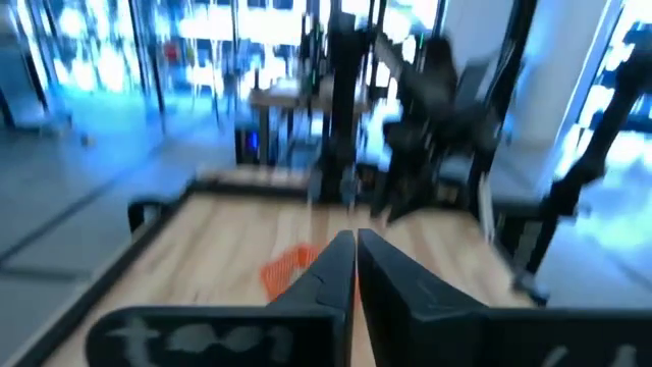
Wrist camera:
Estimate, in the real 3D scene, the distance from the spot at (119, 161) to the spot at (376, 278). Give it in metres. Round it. About 3.8 m.
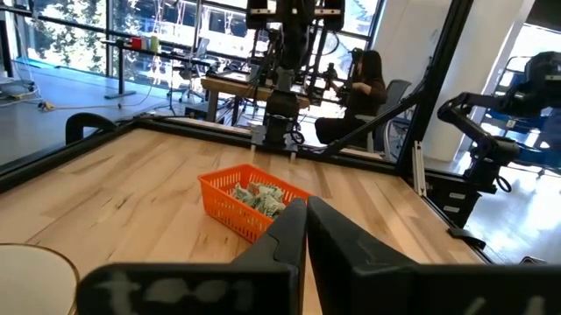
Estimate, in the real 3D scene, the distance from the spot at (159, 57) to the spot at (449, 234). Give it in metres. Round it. About 3.9 m.
